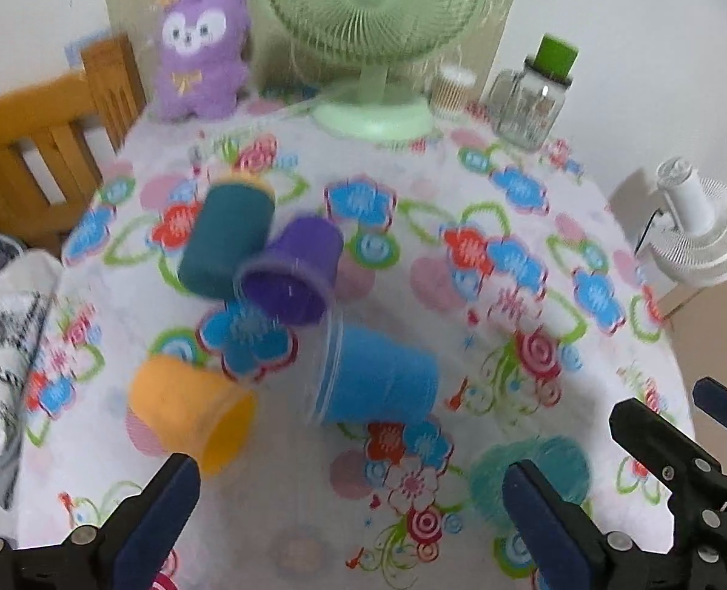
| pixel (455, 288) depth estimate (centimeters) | 34.9 |
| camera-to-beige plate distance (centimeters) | beige plate not found |
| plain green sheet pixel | no plain green sheet in this image |
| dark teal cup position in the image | (224, 238) |
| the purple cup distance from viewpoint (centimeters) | 25.2 |
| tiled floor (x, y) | not in view |
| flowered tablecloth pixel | (406, 268) |
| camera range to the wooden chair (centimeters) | 50.0 |
